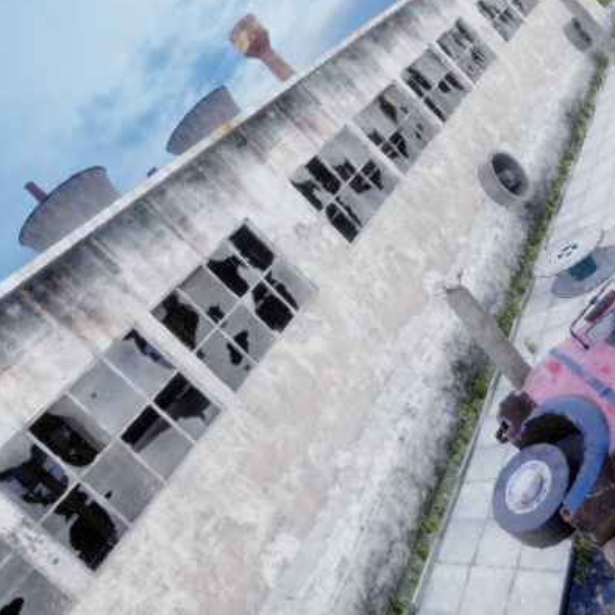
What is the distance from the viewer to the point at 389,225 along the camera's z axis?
1526 centimetres

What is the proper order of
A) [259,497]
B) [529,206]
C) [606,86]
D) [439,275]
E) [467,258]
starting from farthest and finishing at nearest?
[606,86] > [529,206] > [467,258] > [439,275] > [259,497]

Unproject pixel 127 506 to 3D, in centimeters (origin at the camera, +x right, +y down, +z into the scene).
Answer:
(-925, 1009, 2528)

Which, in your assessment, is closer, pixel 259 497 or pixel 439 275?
pixel 259 497

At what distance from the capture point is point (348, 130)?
52.7ft

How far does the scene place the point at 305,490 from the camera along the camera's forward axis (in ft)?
35.1

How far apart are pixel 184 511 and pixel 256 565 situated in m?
1.76

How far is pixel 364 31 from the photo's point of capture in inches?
696

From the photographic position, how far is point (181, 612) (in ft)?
28.4

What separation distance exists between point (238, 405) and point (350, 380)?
10.2 ft

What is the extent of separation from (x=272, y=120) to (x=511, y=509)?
11.5 metres

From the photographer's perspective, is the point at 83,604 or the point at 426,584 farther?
the point at 426,584

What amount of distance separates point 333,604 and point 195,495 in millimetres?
3576

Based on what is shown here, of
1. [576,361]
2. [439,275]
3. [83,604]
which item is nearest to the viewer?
[576,361]

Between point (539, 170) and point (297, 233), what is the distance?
13.7m

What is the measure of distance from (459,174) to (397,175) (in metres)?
3.30

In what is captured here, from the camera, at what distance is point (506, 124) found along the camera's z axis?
2175 cm

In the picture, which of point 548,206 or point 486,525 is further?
point 548,206

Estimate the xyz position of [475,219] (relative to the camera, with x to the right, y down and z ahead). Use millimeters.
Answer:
(5809, -3137, 17828)

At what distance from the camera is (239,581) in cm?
935

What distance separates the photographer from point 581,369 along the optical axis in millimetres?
7113

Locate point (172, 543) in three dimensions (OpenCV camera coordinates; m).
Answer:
(-2.43, 4.20, 8.94)

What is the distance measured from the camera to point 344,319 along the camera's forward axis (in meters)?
13.0
